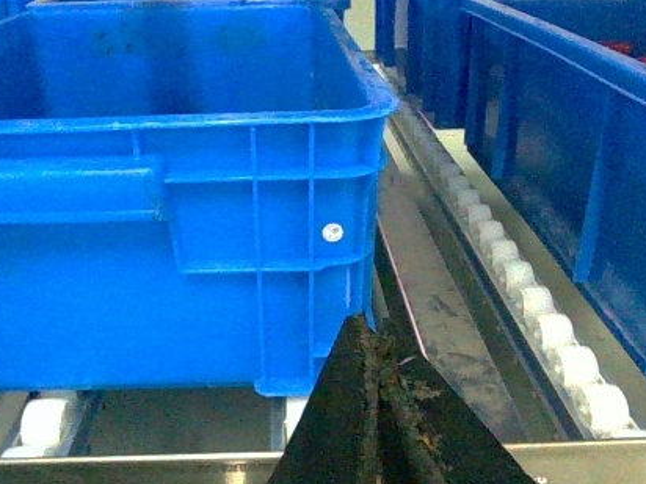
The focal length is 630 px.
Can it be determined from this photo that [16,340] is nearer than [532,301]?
Yes

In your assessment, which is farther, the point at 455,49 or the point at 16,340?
the point at 455,49

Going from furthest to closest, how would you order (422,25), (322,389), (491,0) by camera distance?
(422,25), (491,0), (322,389)

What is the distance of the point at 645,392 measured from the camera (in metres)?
0.381

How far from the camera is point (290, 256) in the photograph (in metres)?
0.298

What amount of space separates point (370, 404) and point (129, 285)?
0.237 metres

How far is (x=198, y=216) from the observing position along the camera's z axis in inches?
11.10

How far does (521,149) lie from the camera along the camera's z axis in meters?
0.580

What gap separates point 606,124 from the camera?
392mm

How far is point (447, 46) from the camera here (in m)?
0.739

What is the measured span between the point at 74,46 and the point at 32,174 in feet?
1.478

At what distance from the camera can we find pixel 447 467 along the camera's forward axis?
0.069 m

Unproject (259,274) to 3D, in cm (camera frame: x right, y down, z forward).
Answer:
(-3.0, 1.6, 29.6)

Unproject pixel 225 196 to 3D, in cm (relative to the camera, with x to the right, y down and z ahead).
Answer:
(-4.4, -2.0, 28.0)

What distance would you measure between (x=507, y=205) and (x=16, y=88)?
50.6cm

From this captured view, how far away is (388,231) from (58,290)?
27.3 centimetres

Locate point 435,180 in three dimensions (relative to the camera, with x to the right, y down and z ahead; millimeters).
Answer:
(114, -63, 649)

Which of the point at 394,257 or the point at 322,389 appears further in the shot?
the point at 394,257

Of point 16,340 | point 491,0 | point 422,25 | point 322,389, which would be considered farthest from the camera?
point 422,25

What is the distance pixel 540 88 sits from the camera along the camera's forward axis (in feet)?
1.682

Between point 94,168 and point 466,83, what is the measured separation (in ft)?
1.815

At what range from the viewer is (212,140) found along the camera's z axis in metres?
0.271
